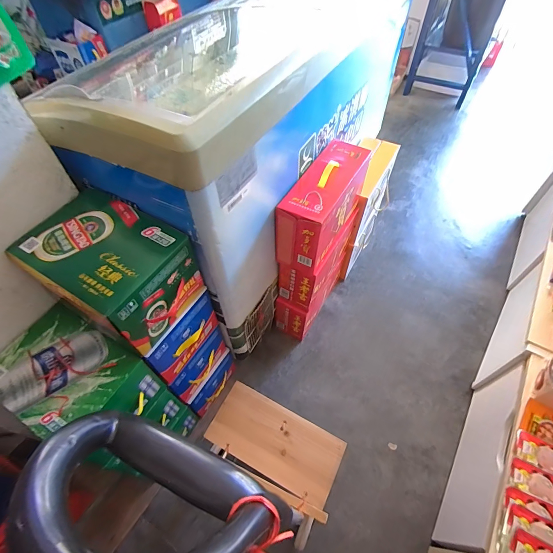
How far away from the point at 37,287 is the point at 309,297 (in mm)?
711

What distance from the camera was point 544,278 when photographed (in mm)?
988

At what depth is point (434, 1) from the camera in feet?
6.58

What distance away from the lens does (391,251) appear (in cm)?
150.5

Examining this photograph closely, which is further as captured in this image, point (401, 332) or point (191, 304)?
point (401, 332)

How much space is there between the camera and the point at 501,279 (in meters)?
1.37

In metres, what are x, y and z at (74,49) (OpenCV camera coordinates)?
(-1.205, -1.343, 1.921)

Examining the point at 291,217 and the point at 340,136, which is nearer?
the point at 291,217

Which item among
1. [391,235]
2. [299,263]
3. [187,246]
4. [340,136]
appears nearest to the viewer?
[187,246]

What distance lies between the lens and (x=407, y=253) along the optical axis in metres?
1.49

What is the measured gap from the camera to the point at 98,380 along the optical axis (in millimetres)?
618

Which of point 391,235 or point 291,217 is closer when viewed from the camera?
point 291,217

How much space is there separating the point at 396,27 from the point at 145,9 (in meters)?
1.62

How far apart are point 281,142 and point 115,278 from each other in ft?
1.44

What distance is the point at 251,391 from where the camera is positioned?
3.006ft

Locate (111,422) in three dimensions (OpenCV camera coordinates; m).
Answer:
(-0.147, 0.130, 0.276)

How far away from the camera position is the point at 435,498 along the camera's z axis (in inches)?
36.05

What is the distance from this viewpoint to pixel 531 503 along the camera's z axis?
0.64m

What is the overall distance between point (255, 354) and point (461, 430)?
2.359 ft

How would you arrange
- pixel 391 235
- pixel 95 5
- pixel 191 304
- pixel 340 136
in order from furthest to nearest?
1. pixel 95 5
2. pixel 391 235
3. pixel 340 136
4. pixel 191 304

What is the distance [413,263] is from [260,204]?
3.209 feet

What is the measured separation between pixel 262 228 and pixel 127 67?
625 millimetres

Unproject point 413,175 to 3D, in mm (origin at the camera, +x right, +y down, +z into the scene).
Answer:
(767, -567, 1849)
